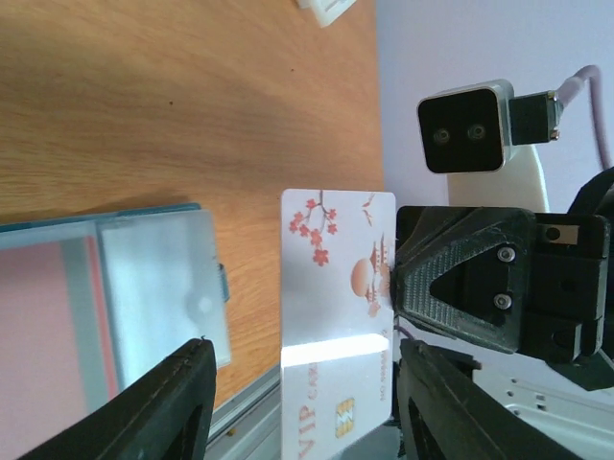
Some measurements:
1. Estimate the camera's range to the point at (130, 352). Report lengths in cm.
~18.6 centimeters
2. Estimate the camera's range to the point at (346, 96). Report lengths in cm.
~53.5 centimeters
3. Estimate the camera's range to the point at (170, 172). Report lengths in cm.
~23.6 centimeters
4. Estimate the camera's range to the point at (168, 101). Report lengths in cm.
~23.6 centimeters
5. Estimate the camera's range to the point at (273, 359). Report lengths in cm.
~34.1 centimeters
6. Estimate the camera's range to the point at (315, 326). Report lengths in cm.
~11.2 centimeters
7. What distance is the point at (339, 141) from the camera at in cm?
~50.1 centimeters
